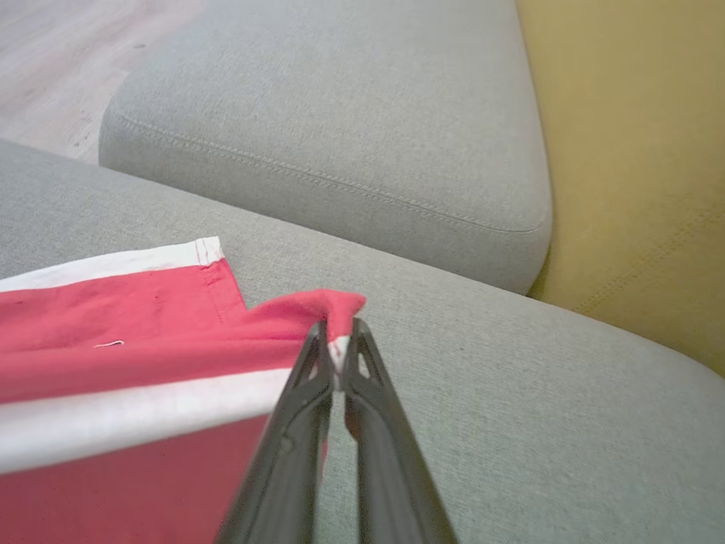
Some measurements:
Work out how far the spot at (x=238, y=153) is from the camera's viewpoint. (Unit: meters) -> ~0.407 meters
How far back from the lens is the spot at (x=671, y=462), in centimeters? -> ~25.0 centimeters
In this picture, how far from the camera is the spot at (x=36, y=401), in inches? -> ~5.8 inches
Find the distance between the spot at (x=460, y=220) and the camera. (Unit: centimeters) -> ~42.7 centimeters
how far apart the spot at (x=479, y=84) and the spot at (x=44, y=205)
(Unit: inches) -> ~21.6 inches
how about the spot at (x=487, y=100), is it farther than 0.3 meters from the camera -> yes
